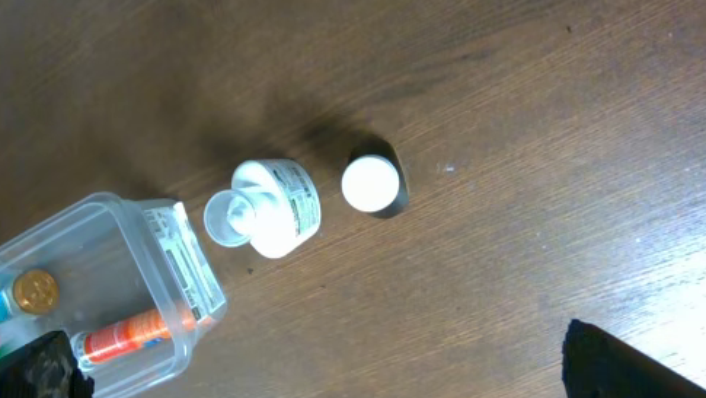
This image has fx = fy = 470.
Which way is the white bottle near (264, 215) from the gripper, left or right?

It's left for the white bottle near (264, 215).

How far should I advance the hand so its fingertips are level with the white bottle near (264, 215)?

6.6 in ahead.

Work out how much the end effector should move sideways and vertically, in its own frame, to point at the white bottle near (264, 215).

Go 0.9 in left and 2.3 in down.

